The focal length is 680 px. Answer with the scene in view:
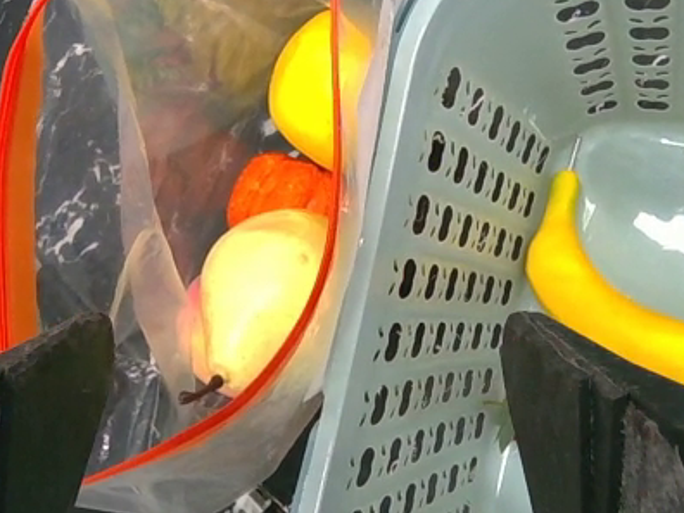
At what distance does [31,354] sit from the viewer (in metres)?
0.11

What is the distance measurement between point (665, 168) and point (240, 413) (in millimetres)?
239

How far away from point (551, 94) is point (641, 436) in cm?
22.9

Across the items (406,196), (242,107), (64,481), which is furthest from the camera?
(242,107)

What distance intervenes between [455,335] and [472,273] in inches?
1.07

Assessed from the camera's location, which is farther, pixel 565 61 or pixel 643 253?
pixel 643 253

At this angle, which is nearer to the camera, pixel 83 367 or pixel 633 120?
pixel 83 367

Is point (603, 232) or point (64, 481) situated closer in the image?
point (64, 481)

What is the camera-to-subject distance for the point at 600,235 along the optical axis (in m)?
0.33

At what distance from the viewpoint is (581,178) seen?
33.5 centimetres

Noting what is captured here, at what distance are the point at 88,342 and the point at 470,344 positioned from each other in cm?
20.3

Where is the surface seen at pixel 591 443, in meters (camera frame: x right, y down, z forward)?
(0.038, 0.028, 0.103)

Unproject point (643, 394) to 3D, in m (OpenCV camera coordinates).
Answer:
(0.042, 0.019, 0.094)

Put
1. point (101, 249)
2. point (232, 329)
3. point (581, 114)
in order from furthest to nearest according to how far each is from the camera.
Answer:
point (101, 249) → point (581, 114) → point (232, 329)

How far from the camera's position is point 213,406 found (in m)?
0.27

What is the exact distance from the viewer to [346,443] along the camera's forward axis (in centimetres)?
21.7

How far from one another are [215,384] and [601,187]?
20.6cm

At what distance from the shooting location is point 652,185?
1.052 ft

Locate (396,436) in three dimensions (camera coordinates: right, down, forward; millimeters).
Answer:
(20, 66, 250)

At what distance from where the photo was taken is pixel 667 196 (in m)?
0.32

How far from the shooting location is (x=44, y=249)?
51.9 centimetres

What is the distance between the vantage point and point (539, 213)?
0.34 m

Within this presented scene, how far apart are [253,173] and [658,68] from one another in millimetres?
194
